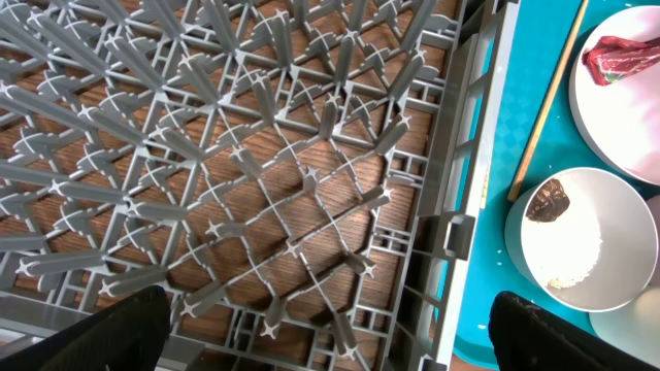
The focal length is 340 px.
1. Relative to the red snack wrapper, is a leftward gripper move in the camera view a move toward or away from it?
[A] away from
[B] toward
A
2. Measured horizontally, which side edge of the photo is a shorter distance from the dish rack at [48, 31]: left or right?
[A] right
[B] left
B
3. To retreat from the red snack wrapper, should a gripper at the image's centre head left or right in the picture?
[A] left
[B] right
A
